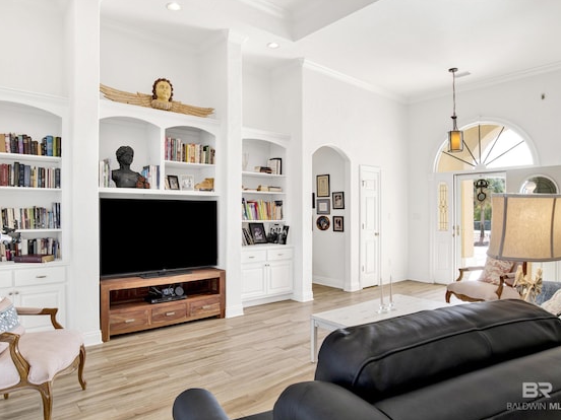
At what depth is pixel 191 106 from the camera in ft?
15.5

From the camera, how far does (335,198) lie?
6717 mm

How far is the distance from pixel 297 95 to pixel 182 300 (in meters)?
3.38

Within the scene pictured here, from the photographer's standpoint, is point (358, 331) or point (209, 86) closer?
point (358, 331)

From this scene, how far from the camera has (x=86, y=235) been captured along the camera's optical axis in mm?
3689

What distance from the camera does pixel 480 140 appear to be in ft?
21.7

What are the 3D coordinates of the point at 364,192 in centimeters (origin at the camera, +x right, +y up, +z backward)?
(143, 31, -663)

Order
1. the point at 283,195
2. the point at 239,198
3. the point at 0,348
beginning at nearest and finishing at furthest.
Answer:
the point at 0,348
the point at 239,198
the point at 283,195

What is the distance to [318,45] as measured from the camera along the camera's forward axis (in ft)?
16.9

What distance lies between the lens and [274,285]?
543cm

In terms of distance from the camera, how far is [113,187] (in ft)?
13.8

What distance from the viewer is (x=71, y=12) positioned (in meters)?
3.74

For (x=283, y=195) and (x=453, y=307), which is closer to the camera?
(x=453, y=307)

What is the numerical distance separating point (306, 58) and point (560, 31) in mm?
3127

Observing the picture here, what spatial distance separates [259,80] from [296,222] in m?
2.32

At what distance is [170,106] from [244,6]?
4.89 feet

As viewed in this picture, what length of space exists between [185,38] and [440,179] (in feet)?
16.1

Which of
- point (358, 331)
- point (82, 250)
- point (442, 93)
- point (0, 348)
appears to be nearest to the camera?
point (358, 331)

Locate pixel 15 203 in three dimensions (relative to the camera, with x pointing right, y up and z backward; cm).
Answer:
(-267, 7, -375)

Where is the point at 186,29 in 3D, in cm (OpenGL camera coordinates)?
(-116, 222, -468)

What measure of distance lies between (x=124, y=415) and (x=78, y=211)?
2030 mm

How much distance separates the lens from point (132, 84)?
464 centimetres

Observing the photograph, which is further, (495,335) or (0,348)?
(0,348)
